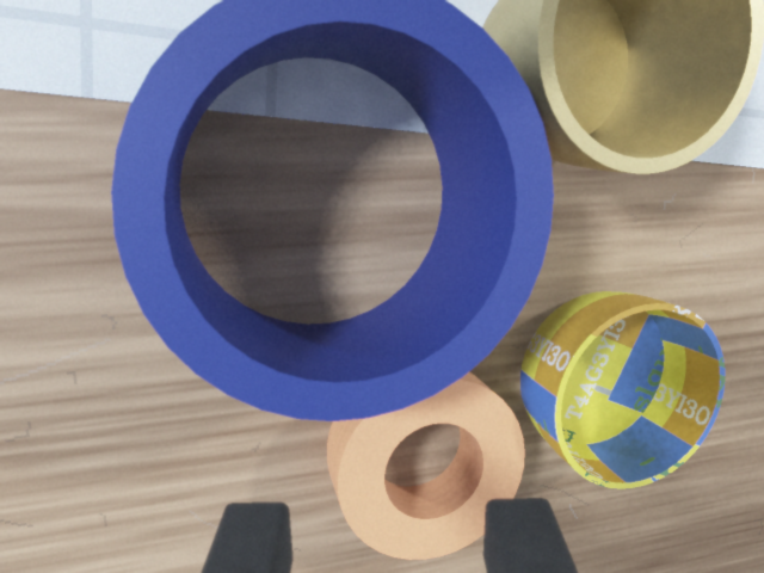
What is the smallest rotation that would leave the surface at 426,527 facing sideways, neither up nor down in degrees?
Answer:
90
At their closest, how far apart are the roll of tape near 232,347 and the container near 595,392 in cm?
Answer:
3.7
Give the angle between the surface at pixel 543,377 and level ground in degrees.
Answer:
88
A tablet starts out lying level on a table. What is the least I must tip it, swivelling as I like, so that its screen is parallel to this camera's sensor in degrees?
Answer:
20
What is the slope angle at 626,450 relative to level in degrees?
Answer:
84
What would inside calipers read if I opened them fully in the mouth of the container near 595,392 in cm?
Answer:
5.8
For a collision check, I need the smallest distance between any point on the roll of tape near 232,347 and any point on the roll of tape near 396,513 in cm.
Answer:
1.0
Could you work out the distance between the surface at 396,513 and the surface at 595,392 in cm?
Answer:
8.3
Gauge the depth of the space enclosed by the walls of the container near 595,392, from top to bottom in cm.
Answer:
2.3
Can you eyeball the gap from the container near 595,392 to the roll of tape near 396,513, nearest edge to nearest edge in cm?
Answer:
0.8
